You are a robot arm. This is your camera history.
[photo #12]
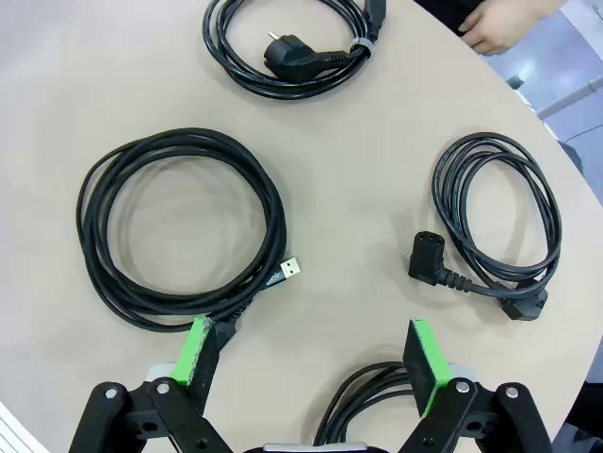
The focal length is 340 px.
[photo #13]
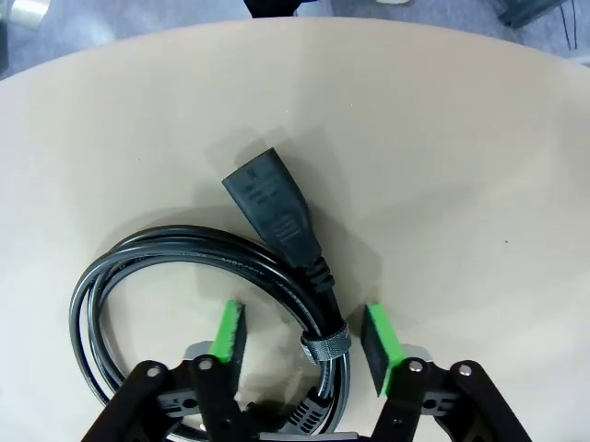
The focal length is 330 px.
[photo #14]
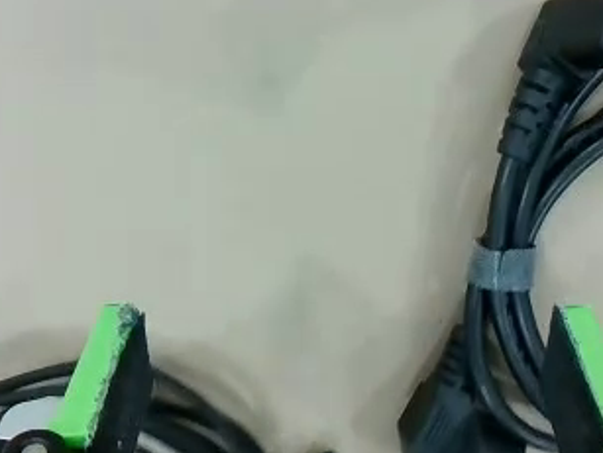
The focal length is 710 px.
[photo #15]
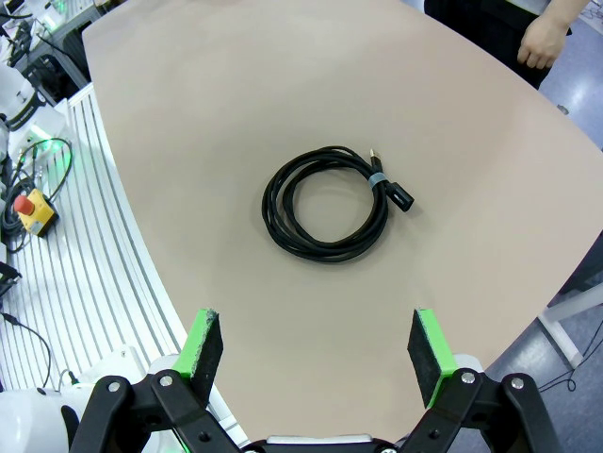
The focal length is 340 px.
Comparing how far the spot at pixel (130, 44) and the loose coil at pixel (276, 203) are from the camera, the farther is the spot at pixel (130, 44).
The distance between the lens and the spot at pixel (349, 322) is 32.5 cm.
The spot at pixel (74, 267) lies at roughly 57.8 cm from the camera.
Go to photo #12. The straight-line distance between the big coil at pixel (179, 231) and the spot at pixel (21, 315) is 16.4 cm.
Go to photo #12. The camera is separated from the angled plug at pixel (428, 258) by 24.5 cm.
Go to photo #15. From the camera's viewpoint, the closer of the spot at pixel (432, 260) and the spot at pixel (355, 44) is the spot at pixel (432, 260).
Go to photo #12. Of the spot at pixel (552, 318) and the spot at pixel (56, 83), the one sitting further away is the spot at pixel (552, 318).
